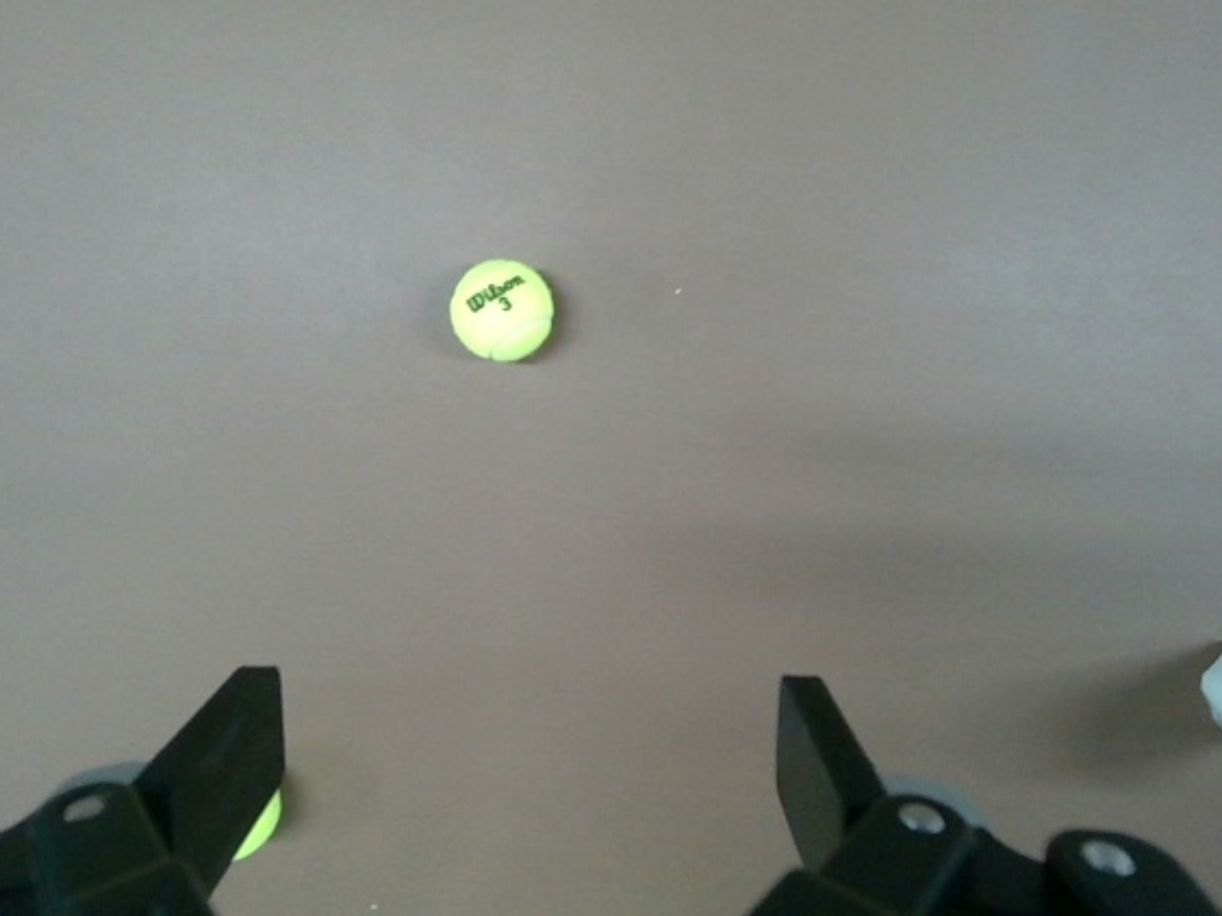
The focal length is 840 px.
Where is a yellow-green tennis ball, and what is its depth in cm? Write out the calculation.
Location: (502, 302)
Endpoints: (450, 311), (552, 311)
Span in pixels = 552 − 450 = 102 px
Physical span ≈ 6.8 cm
Distance from the camera = focal length × physical span / span in pixels = 840 × 6.8 / 102 = 56.0 cm
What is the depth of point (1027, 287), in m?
0.592
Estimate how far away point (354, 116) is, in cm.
60.1
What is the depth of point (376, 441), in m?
0.621
